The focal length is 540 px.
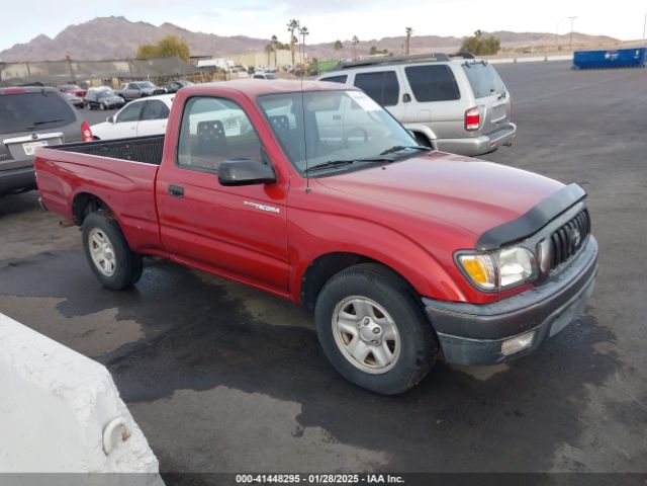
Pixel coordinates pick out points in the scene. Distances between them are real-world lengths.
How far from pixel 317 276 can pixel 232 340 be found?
1016mm

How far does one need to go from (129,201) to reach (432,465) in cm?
320

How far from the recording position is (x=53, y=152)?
540cm

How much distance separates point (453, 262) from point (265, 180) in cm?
133

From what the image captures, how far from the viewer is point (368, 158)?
388 centimetres

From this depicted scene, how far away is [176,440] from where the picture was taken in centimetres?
302

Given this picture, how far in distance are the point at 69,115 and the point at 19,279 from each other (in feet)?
12.4

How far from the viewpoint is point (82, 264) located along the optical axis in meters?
6.07

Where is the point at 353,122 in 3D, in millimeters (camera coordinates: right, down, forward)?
(231, -936, 4199)

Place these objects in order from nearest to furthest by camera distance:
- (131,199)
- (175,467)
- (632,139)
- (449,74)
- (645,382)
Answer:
1. (175,467)
2. (645,382)
3. (131,199)
4. (449,74)
5. (632,139)

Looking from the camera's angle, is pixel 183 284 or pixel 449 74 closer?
pixel 183 284

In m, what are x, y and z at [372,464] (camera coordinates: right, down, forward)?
(0.25, 1.13, 2.76)

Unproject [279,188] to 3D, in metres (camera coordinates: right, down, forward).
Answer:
(-0.28, -0.35, 3.51)

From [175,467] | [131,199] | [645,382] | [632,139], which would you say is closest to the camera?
[175,467]

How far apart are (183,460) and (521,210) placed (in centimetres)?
228

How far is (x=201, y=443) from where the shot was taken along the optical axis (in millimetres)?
2984

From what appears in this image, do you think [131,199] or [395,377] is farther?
[131,199]

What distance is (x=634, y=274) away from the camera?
16.0 feet

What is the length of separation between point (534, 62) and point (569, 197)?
259 ft

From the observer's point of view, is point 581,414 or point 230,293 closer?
point 581,414

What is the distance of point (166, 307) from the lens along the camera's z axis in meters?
4.77

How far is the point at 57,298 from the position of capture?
5137mm

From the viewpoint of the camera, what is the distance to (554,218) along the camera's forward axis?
3.16 metres
